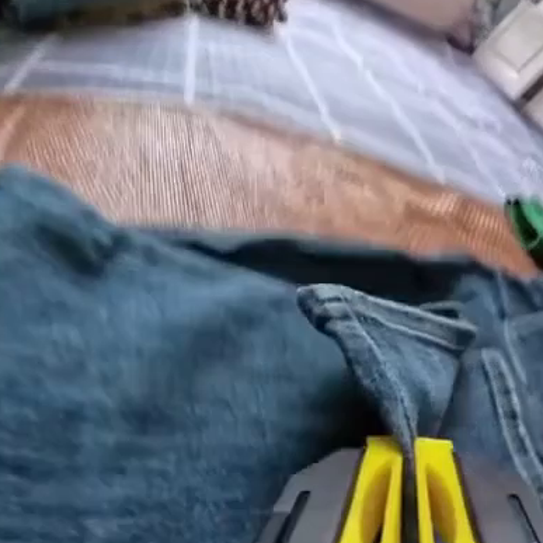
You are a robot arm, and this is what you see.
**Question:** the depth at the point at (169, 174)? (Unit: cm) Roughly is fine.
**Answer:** ~46 centimetres

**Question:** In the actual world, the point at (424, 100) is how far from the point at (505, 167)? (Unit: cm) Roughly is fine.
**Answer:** ~33 centimetres

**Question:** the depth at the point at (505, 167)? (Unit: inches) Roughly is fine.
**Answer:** ~44 inches

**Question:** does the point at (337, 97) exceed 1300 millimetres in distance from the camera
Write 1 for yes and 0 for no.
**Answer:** 0

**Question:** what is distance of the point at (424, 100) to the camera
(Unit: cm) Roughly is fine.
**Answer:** ~121 centimetres

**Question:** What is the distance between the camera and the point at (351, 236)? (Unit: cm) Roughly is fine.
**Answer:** ~48 centimetres

